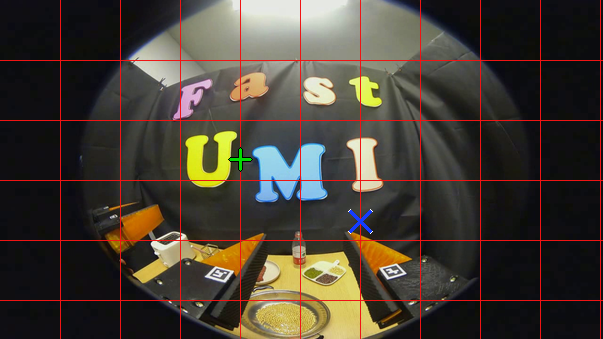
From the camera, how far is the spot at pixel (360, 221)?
~27.3 inches

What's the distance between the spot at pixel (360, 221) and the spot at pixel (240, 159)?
~27.1 inches

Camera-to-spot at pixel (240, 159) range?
~26.6 inches

